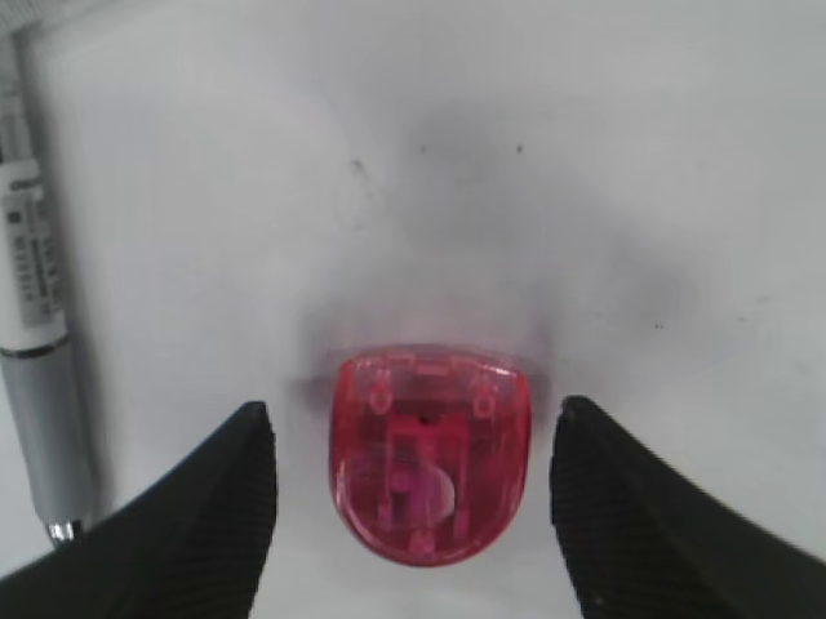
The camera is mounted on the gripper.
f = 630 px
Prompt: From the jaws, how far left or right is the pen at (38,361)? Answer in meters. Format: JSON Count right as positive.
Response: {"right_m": -0.068}

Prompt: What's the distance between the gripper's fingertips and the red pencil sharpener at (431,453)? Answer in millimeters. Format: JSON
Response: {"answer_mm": 9}

